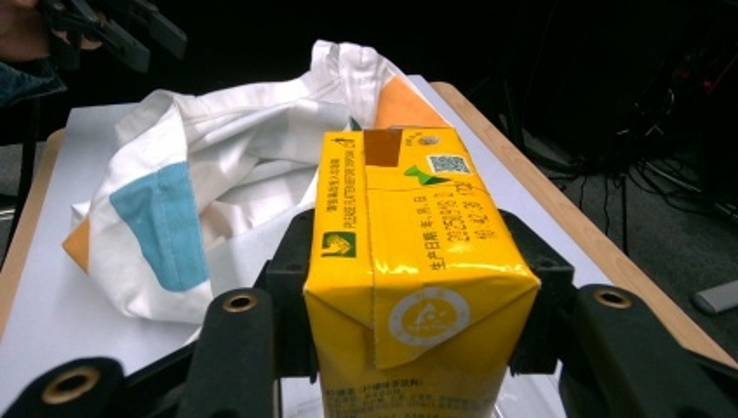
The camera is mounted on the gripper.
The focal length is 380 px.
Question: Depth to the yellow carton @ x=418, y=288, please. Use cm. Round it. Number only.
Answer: 6

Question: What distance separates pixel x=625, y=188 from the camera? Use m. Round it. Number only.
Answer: 1.52

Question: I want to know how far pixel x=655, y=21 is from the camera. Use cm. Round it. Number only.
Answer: 119

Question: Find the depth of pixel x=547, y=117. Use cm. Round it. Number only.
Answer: 153

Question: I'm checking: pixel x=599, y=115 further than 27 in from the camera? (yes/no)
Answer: yes

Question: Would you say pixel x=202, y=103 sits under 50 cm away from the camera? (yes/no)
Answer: yes

